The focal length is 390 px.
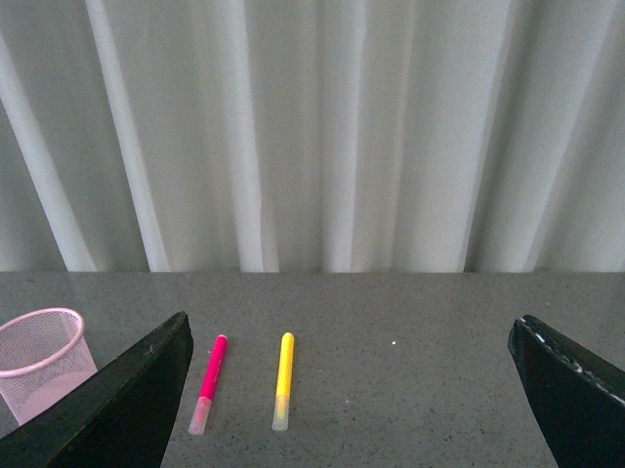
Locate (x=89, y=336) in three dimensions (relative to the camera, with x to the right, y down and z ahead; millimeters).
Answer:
(-300, 132, 518)

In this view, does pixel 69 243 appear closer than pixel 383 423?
No

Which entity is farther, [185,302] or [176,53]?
[185,302]

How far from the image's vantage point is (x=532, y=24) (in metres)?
0.504

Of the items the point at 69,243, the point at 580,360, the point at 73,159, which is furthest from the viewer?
the point at 69,243

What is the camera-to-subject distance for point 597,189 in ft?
1.974

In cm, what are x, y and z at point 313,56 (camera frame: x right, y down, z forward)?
(0.2, -24.8, 52.5)

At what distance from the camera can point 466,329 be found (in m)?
0.528

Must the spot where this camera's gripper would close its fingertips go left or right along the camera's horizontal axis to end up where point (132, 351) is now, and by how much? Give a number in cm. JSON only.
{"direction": "left", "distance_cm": 4.6}

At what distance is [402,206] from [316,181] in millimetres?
149

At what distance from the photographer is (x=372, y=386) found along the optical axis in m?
0.443

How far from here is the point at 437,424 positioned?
1.312 feet

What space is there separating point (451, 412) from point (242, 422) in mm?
221

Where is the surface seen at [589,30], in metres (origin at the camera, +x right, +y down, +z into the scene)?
(0.337, -0.254, 0.470)

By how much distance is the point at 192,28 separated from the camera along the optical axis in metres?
0.508

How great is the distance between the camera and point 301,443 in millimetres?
383

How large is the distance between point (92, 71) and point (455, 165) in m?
0.538

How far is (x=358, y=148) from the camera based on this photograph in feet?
1.769

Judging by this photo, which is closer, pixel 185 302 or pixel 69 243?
pixel 185 302

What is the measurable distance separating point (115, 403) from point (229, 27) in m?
0.486

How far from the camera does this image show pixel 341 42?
1.612 feet

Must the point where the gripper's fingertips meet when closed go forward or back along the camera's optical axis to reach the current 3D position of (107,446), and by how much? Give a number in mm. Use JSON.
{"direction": "back", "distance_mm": 33}

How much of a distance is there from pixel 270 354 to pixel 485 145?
1.342ft

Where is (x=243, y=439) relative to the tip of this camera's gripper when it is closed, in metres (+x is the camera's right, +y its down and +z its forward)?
(-0.077, 0.178, 0.286)

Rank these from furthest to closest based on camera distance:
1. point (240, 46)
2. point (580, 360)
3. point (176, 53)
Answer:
point (176, 53) → point (240, 46) → point (580, 360)

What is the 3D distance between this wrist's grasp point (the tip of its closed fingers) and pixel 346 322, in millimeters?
452

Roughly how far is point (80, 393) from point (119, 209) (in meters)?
0.659
